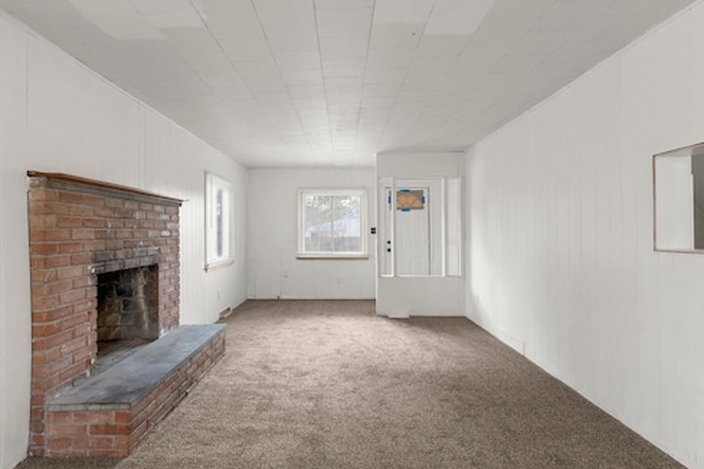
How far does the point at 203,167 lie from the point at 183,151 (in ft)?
2.48

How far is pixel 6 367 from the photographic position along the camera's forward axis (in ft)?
7.31

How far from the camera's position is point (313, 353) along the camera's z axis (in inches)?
181

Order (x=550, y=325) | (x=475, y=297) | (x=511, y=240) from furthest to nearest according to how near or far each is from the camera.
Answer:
(x=475, y=297) > (x=511, y=240) > (x=550, y=325)

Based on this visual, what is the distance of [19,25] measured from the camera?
7.69 ft

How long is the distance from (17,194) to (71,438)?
1382mm

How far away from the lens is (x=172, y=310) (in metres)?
4.21

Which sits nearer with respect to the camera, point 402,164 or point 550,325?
point 550,325

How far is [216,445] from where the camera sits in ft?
8.42

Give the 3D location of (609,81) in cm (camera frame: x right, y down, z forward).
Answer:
(171, -102, 306)

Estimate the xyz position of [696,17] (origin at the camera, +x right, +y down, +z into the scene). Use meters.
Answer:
(1.74, -1.10, 2.35)

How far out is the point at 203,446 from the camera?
255 cm

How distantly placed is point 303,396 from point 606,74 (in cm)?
312

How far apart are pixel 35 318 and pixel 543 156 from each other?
4.04 m

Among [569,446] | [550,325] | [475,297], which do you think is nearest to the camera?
[569,446]

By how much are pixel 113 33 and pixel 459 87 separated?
8.26 ft

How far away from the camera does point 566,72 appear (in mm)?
3309

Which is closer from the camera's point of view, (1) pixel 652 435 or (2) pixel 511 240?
(1) pixel 652 435

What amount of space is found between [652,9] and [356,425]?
2882 mm

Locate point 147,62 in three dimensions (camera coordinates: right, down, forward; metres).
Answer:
(-1.41, -1.18, 2.97)

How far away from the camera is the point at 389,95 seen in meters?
3.80

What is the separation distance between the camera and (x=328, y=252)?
27.5 ft
